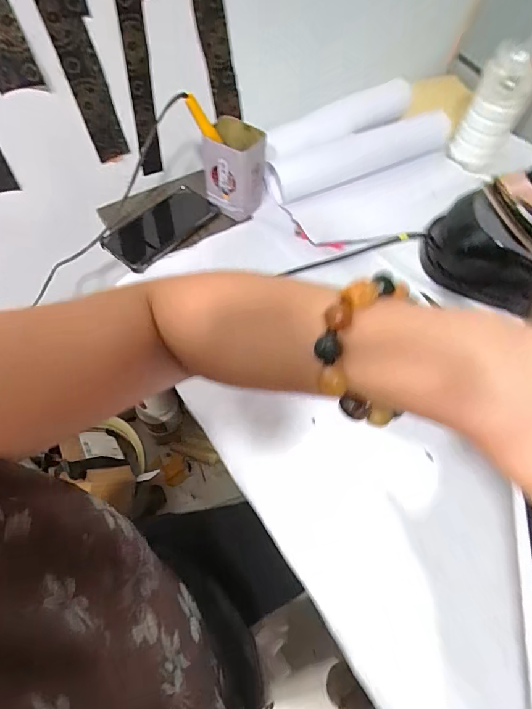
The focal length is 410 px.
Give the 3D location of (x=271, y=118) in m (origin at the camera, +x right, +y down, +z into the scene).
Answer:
(0.011, -0.426, 0.732)

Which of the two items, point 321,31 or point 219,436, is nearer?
point 219,436

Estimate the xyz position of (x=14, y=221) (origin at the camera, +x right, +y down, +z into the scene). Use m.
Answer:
(-0.347, -0.184, 0.561)

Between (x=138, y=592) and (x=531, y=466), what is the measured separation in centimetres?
23.9

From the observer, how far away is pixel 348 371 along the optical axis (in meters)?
0.190

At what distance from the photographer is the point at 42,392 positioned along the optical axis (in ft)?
0.828

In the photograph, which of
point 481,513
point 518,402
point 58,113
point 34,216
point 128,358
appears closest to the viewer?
point 518,402

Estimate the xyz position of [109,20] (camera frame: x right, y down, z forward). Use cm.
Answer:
(-17.8, -38.1, 46.4)

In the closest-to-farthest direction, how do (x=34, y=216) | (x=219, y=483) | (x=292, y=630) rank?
1. (x=34, y=216)
2. (x=292, y=630)
3. (x=219, y=483)

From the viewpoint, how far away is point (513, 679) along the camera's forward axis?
353 mm

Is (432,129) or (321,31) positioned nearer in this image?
(321,31)

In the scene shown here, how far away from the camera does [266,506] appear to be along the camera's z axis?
458 millimetres

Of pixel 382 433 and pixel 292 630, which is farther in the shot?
pixel 292 630

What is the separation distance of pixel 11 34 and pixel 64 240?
24.3 cm

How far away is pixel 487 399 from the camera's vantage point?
154 mm

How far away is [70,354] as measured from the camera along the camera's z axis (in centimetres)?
25.4

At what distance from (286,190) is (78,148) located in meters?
0.299

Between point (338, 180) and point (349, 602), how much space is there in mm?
589

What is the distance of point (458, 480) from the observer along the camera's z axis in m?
0.430

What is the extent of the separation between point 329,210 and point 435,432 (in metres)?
0.395

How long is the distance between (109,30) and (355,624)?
2.295 feet

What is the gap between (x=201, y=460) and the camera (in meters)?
1.148

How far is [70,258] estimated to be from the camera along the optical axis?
60.2 centimetres
